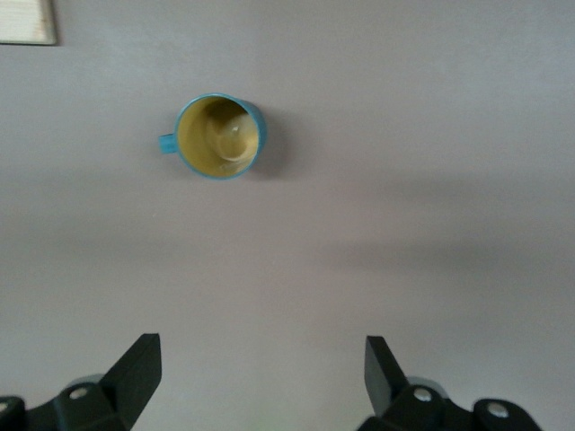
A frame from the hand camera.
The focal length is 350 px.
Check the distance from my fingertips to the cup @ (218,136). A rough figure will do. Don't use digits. Three hundred thirteen millimetres.
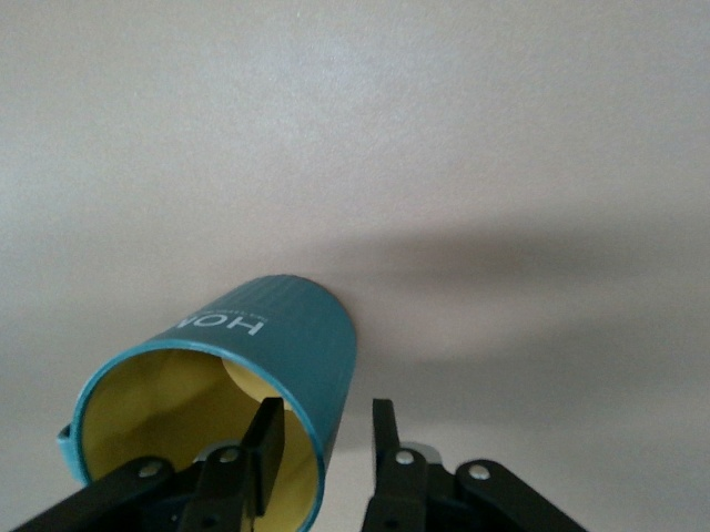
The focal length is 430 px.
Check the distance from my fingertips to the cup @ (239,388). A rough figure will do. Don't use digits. Eighty-two millimetres.
